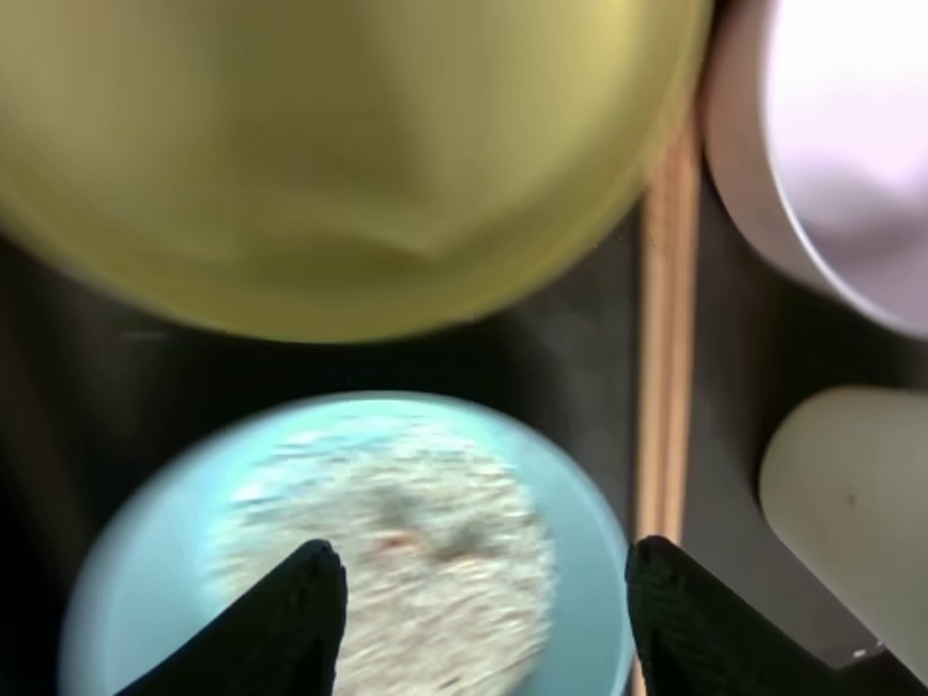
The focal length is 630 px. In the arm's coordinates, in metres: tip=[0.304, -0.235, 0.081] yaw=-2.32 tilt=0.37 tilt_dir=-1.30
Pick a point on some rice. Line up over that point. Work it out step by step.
Rice: pixel (389, 486)
Spot straight below the gripper: (418, 436)
Gap right in the picture: about -0.008 m
Gap up in the picture: about -0.014 m
Picture right, in the arm's axes = (cos(yaw), sin(yaw)) = (cos(-2.32), sin(-2.32)) = (-0.681, -0.732)
Picture up, in the arm's axes = (-sin(yaw), cos(yaw)) = (0.732, -0.681)
Move = gap right * picture right + gap up * picture up = -0.008 * (-0.681, -0.732) + (-0.014) * (0.732, -0.681) = (-0.005, 0.015) m
Target = tip + move = (0.304, -0.235) + (-0.005, 0.015) = (0.299, -0.220) m
Length of the move = sqrt((-0.005)^2 + 0.015^2) = 0.016 m
Lined up already (within 0.02 m)? 0.016 < 0.02, so yes
